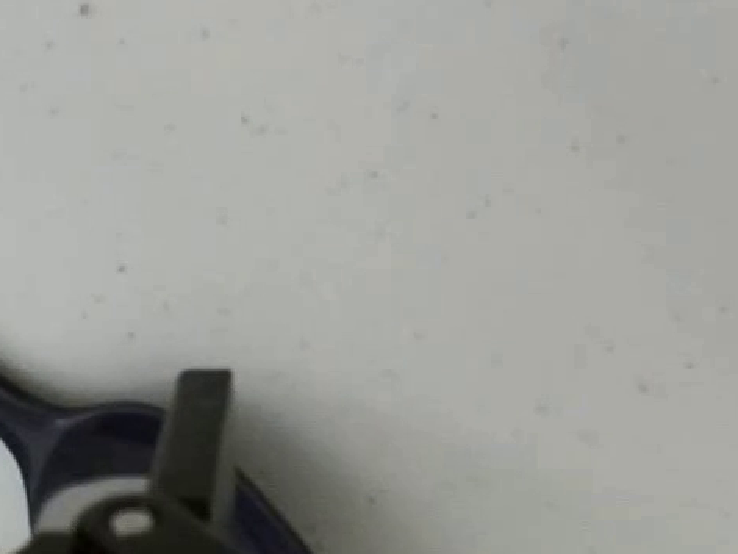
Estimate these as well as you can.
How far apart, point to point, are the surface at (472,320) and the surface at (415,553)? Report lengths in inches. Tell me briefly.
2.0 inches
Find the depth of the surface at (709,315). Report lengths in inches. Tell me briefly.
8.1 inches or so.
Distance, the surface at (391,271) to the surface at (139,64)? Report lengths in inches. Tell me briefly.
My estimate is 2.4 inches.
